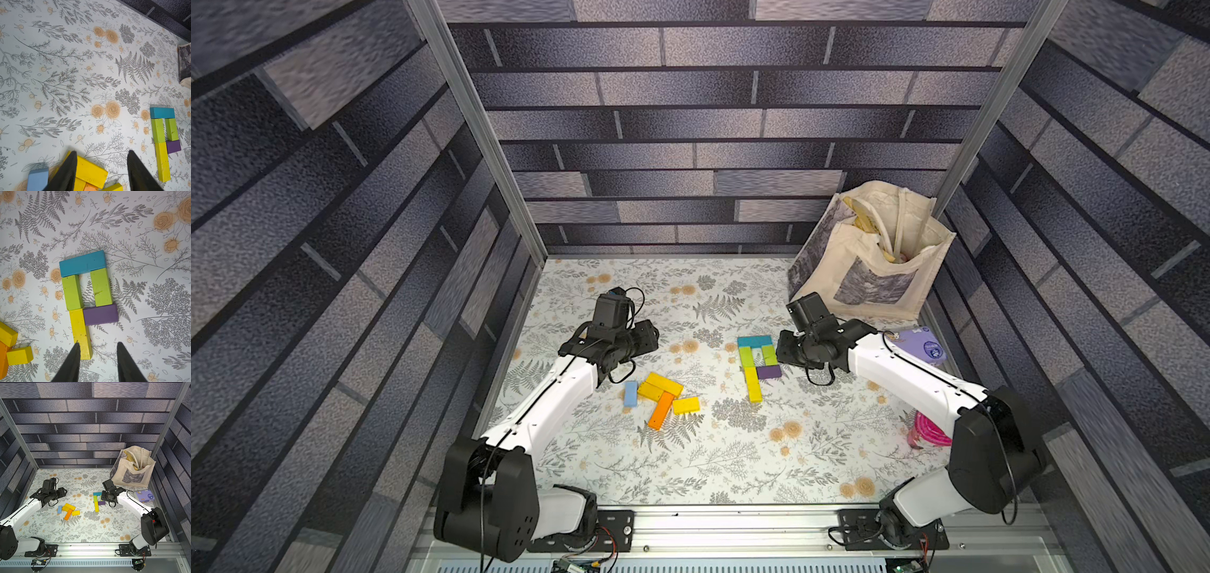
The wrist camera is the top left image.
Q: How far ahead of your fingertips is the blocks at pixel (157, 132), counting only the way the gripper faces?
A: 156 millimeters
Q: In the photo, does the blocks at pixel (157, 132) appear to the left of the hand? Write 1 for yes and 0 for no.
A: 0
